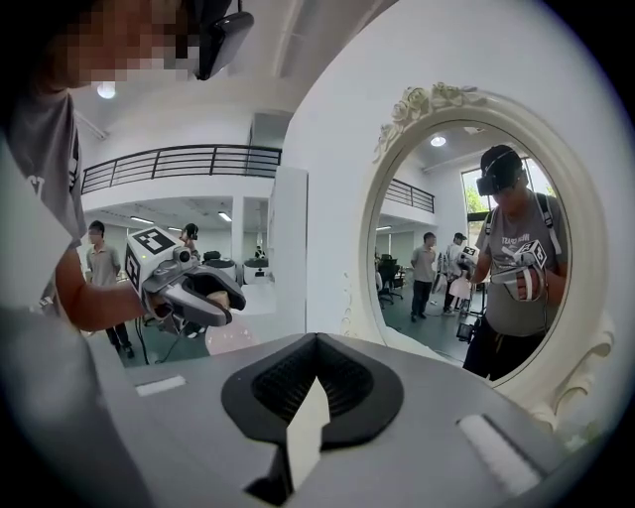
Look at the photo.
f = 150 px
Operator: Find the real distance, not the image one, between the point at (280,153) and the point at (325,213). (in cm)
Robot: 403.0 cm
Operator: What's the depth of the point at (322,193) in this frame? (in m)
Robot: 0.876 m
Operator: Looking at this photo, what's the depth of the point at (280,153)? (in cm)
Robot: 368.0 cm
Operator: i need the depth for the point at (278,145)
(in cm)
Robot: 399.7 cm
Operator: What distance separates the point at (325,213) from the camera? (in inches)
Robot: 32.6 in
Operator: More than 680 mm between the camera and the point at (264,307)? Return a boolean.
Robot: True
